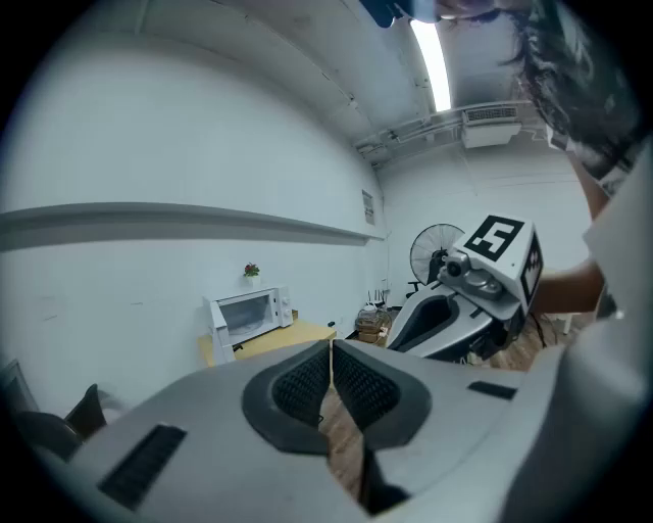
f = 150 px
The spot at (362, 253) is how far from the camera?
2462 mm

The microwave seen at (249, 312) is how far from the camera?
982 mm

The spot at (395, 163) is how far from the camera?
2878 mm

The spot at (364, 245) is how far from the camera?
2533 mm

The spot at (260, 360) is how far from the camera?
70 mm

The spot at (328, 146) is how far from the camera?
1769 mm

